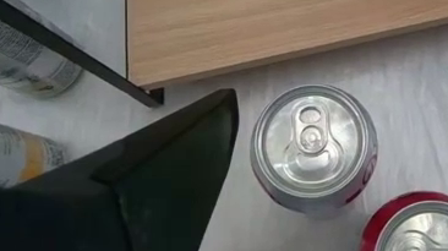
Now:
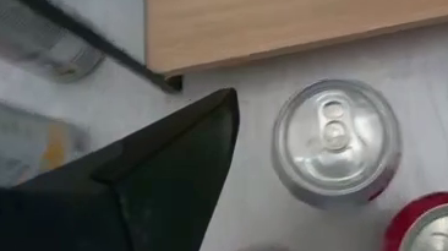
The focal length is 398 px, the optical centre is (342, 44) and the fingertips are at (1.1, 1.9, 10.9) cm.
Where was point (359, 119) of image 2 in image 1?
[335, 123]
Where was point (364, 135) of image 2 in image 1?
[340, 138]
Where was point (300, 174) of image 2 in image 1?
[279, 178]
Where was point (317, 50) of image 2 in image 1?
[297, 60]
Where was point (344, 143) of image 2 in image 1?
[321, 147]
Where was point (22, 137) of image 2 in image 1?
[0, 153]
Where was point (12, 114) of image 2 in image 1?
out of view
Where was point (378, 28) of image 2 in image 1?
[357, 37]
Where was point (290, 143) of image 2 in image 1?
[269, 149]
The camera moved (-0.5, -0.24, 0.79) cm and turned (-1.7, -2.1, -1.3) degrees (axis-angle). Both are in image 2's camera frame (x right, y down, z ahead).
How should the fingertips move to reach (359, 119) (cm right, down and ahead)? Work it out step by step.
Match in image 1: (335, 123)
Lens distortion: small
Without the rotation = (335, 123) rotated by (1.7, 2.1, 1.3) degrees = (348, 111)
Shift in x = 348 - 359 = -11 px
Pixels from centre = 348 - 342 = 6 px
Depth = (focal length * move right - pixels from centre * move ahead) / shift = (398 * (-0.5) - 6 * 0.79) / (-11) = (-199 - 4.74) / (-11) = -203.74 / (-11) = 18.5 cm
Right of the camera = (x - centre x) * depth / focal length = (359 - 342) * 18.5 / 398 = 0.8 cm
Down from the camera = (y - centre y) * depth / focal length = (119 - 44) * 18.5 / 398 = 3.5 cm
From the fingertips = (right, down, depth) - fingertips = (0.8, 3.5, 18.5) - (1.1, 1.9, 10.9) = (-0.3, 1.6, 7.6) cm
Between the fingers? no
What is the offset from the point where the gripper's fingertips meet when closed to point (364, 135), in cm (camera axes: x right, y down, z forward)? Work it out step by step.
Match in image 1: (340, 138)
Lens distortion: small
Without the rotation = (340, 138) rotated by (1.7, 2.1, 1.3) degrees = (353, 126)
Shift in x = 353 - 364 = -11 px
Pixels from centre = 353 - 342 = 11 px
Depth = (focal length * move right - pixels from centre * move ahead) / shift = (398 * (-0.5) - 11 * 0.79) / (-11) = (-199 - 8.69) / (-11) = -207.69 / (-11) = 18.9 cm
Right of the camera = (x - centre x) * depth / focal length = (364 - 342) * 18.9 / 398 = 1.0 cm
Down from the camera = (y - centre y) * depth / focal length = (135 - 44) * 18.9 / 398 = 4.3 cm
From the fingertips = (right, down, depth) - fingertips = (1.0, 4.3, 18.9) - (1.1, 1.9, 10.9) = (-0.1, 2.4, 8.0) cm
Between the fingers? no
